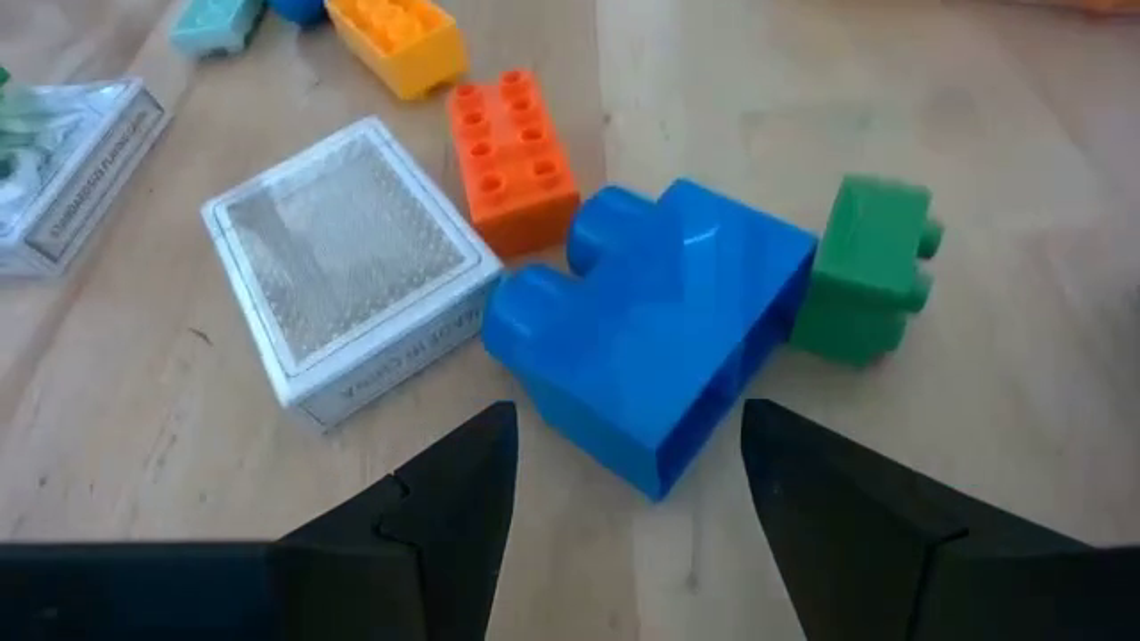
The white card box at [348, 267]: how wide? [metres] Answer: My estimate is 0.066 metres.
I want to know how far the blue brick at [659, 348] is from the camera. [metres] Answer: That's 0.119 metres.
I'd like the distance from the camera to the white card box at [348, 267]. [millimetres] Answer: Estimated at 163 millimetres.
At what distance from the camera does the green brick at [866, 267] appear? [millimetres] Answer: It's 122 millimetres away.
